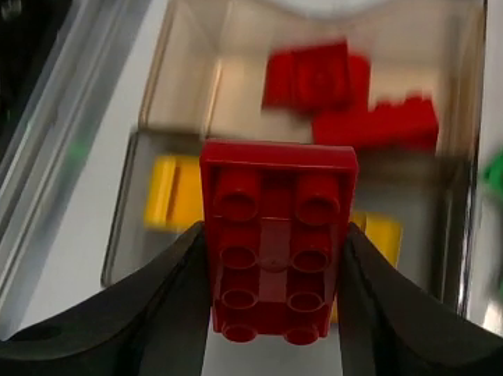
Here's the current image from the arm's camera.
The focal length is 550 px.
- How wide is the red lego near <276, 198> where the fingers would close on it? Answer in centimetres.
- 3.1 cm wide.
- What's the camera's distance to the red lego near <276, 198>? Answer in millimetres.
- That's 120 mm.
